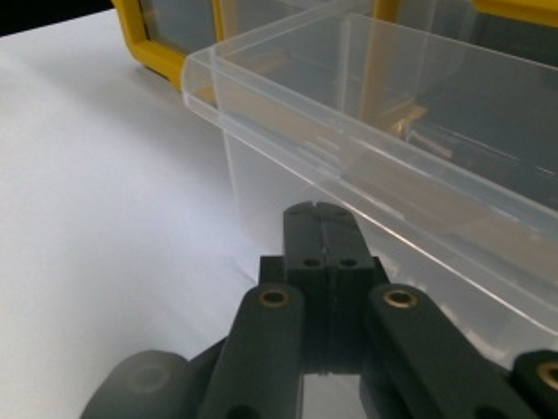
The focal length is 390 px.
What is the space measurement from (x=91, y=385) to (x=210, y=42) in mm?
235

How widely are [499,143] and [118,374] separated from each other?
171 millimetres

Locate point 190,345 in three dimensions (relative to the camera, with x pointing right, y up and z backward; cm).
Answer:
(-3.6, -5.6, -16.0)

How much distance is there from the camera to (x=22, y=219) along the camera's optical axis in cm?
21.8

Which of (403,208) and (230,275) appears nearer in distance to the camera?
(403,208)

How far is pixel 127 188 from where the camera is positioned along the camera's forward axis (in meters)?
0.236

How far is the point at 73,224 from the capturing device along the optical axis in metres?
0.214

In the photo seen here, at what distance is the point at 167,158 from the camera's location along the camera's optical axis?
259mm

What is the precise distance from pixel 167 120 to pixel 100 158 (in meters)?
0.059

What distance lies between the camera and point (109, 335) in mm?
165

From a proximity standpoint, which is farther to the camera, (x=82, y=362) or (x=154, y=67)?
(x=154, y=67)

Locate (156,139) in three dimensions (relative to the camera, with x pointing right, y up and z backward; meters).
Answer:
(-0.086, 0.049, -0.275)

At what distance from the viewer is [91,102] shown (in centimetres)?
31.9

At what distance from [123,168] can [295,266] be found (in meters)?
0.202

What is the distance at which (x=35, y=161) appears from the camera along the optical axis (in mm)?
259

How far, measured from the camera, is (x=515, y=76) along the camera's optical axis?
0.492 feet

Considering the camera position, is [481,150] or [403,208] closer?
[403,208]
